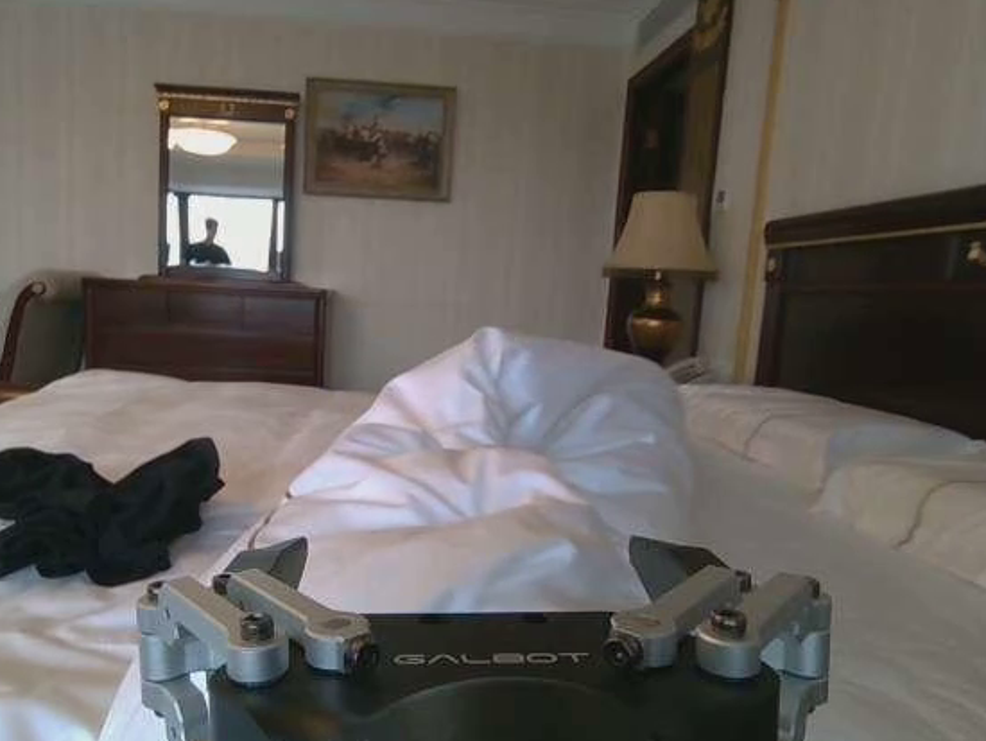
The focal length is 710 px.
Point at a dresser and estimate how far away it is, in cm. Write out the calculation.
Position in the image: (205, 327)
Edges: (86, 322), (324, 336)
Size in the image = √((324 - 86)² + (336 - 322)²) = 238 px
Physical size ≈ 113.9 cm
Depth = focal length × physical size / size in the image = 710 × 113.9 / 238 = 339.8 cm
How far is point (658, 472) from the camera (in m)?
0.81
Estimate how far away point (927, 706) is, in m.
0.61
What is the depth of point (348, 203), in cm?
386.3
